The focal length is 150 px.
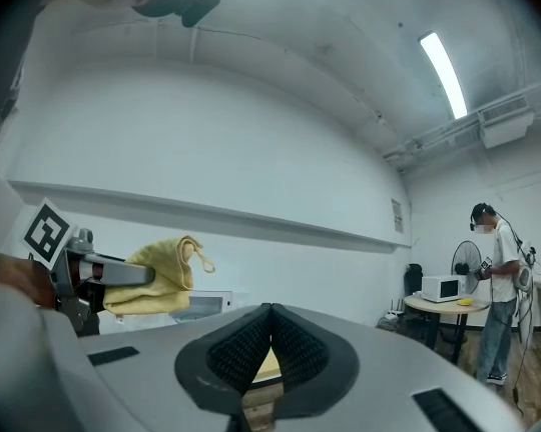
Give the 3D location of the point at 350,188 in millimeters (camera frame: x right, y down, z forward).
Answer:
(916, -329, 1631)

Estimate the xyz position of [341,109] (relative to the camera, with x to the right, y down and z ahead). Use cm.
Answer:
(95.8, -147.9, 176.2)

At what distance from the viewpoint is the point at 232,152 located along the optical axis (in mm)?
1090

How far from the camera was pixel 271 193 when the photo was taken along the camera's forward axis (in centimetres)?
114.7

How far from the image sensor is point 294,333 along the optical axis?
7.5cm

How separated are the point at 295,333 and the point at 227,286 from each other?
107.8 cm

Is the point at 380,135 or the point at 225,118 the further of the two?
the point at 380,135

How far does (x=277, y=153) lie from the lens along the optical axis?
1269 millimetres

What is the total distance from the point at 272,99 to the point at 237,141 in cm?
78.3

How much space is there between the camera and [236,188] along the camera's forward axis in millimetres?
1039

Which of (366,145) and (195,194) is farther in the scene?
(366,145)

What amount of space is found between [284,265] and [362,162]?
1821 mm

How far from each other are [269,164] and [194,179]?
59.2cm

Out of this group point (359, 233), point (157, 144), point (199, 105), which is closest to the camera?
point (157, 144)

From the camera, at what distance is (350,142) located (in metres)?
1.91

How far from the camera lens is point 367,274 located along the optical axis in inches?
66.62

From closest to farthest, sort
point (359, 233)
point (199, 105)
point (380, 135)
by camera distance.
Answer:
point (199, 105) → point (359, 233) → point (380, 135)

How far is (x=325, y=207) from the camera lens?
53.93 inches

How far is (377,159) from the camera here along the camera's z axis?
7.311ft

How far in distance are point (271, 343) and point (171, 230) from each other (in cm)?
108.2

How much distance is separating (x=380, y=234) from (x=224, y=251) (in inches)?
75.76

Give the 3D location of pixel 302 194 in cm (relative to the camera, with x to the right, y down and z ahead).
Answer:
(27.0, -18.6, 128.0)

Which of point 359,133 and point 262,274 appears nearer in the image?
point 262,274
